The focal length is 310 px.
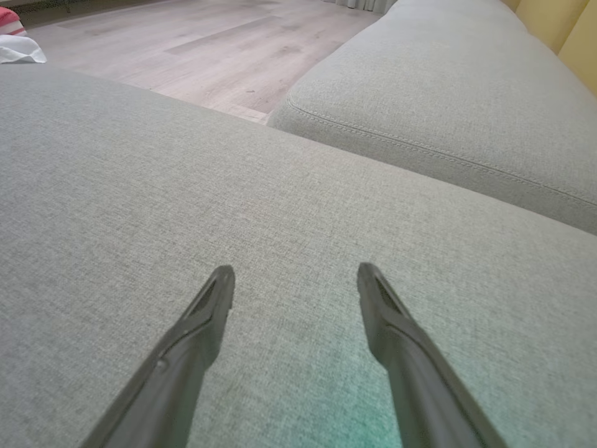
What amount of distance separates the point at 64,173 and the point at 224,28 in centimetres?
212.3

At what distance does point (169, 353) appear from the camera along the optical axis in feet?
0.228

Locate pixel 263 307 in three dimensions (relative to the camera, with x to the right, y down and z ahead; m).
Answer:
(-0.015, 0.037, 0.131)

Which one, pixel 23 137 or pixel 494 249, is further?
pixel 23 137

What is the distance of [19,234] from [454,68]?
60.1 centimetres

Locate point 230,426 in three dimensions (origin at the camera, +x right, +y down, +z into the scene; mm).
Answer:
(-23, 68, 97)

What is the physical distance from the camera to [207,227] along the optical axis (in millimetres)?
163

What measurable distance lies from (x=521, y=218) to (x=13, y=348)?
0.307m

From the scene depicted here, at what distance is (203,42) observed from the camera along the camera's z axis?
1687mm

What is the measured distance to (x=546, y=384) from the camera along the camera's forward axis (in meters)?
0.124

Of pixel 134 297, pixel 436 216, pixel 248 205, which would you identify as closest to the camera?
pixel 134 297

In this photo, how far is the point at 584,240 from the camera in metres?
0.225

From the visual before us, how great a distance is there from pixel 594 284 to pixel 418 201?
11.4 cm

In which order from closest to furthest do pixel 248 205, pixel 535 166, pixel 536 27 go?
pixel 248 205 → pixel 535 166 → pixel 536 27

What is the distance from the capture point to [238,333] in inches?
4.75

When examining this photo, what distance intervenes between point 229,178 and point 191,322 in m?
0.136

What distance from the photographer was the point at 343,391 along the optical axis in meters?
0.110

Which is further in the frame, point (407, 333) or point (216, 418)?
point (216, 418)

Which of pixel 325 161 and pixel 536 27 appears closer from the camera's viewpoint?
pixel 325 161

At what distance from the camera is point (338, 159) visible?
10.04 inches

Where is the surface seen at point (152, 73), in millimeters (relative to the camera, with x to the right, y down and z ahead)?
(-610, -627, 1305)

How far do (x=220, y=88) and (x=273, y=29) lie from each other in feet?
3.462

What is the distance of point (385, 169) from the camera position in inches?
10.16
